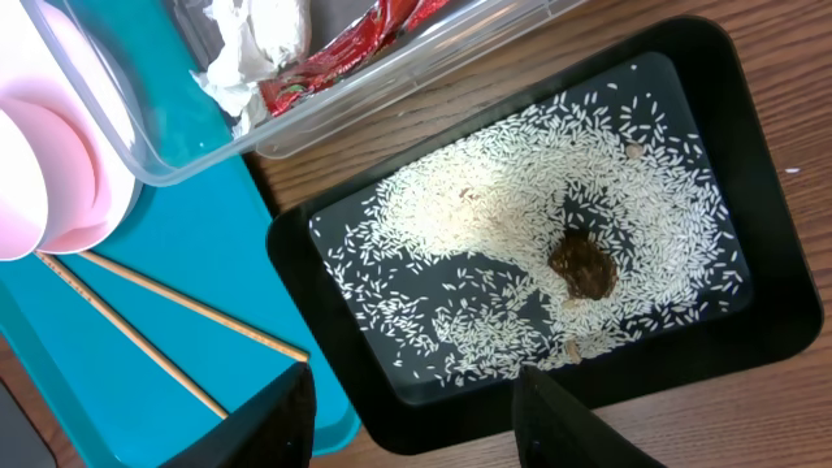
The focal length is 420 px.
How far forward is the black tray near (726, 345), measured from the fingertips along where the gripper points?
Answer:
131 mm from the fingertips.
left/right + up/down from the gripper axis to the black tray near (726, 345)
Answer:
The sideways and vertical offset from the gripper's axis to the black tray near (726, 345) is 189 mm to the right and 96 mm down.
